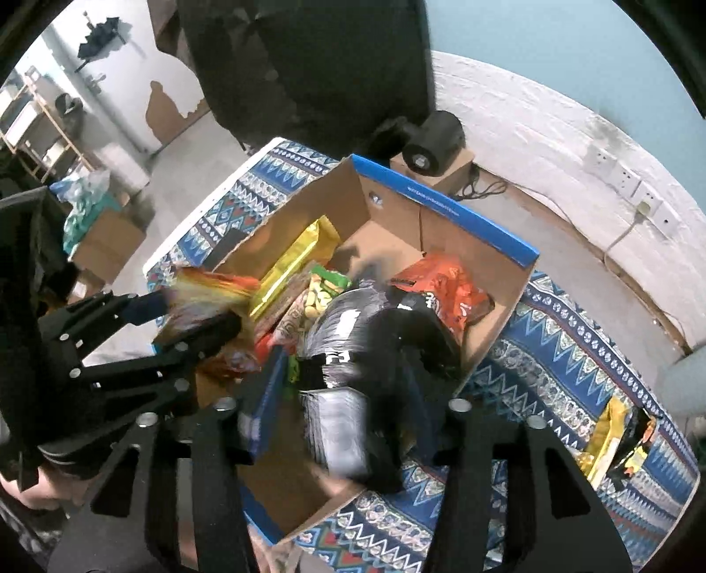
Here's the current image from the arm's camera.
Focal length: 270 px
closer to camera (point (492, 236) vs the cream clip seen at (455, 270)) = Not found.
small carton in frame = Yes.
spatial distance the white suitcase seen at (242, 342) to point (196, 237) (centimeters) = Not in this picture.
